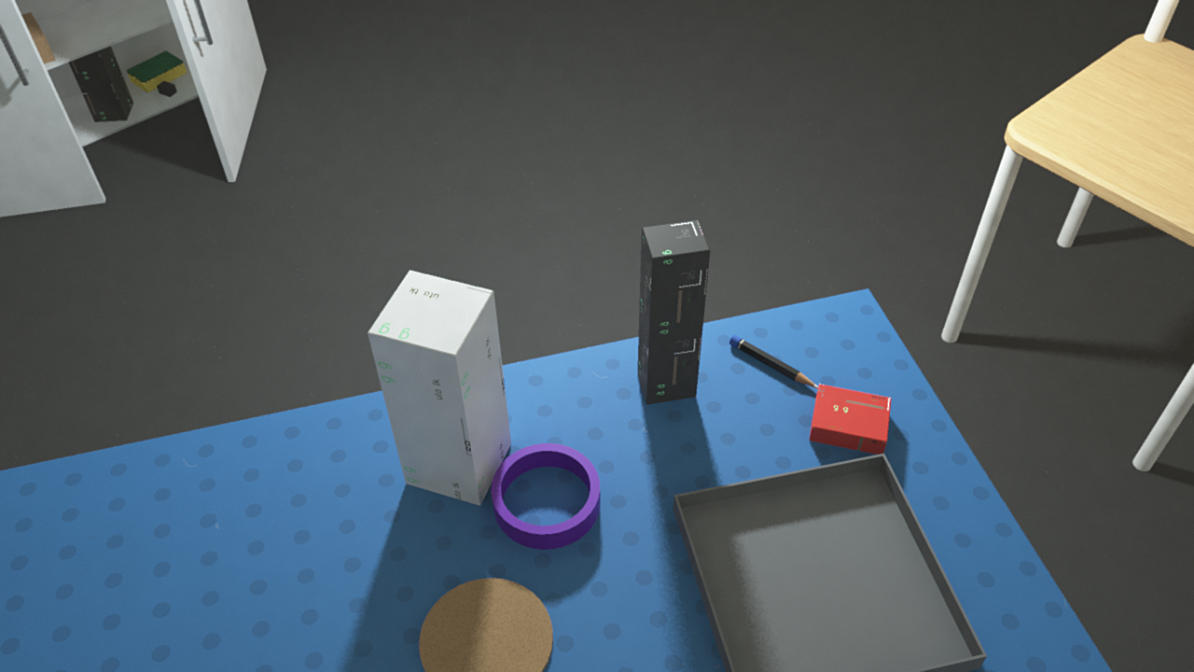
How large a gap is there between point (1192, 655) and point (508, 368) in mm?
1140

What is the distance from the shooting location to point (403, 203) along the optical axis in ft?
7.168

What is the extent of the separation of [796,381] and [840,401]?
57mm

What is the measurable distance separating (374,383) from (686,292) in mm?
1095

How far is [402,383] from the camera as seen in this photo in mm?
806

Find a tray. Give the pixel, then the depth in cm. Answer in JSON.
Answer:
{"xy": [824, 575], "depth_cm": 85.0}

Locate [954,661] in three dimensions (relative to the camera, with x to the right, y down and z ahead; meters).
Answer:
(0.266, 0.242, 0.780)

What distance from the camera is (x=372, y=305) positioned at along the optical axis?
6.510 ft

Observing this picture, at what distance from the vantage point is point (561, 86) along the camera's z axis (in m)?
2.464

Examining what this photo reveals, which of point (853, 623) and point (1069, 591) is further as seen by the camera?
point (1069, 591)

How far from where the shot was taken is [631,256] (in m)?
2.070

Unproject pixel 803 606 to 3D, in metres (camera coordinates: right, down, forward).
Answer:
(0.164, 0.214, 0.832)

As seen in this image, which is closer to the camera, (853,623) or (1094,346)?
(853,623)

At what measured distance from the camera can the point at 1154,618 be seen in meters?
1.537

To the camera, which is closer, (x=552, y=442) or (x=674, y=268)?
(x=674, y=268)

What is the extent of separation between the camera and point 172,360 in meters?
1.895

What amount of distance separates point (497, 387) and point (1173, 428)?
1243 mm

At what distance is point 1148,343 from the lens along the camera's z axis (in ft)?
6.241

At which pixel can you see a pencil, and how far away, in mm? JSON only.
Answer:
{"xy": [770, 360], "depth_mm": 997}
